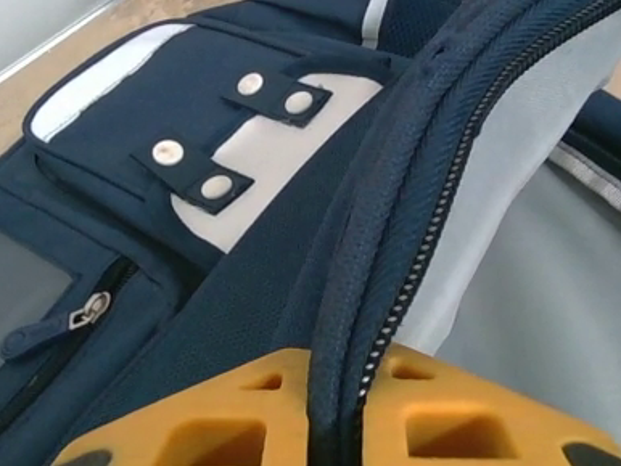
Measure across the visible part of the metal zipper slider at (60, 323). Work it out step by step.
True span ≈ 5.0 cm
Edge pixels: (1, 351), (110, 300)
Span in the image = √((110 − 1)² + (351 − 300)²) = 120 px
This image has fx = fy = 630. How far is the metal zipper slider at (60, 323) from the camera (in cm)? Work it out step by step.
Distance = focal length × true span ÷ span in the image = 630 × 5.0 ÷ 120 = 26.2 cm
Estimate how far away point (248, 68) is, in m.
0.332
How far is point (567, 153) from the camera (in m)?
0.282
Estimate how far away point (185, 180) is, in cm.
27.6
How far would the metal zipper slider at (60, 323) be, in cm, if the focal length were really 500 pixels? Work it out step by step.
Distance = focal length × true span ÷ span in the image = 500 × 5.0 ÷ 120 = 20.8 cm
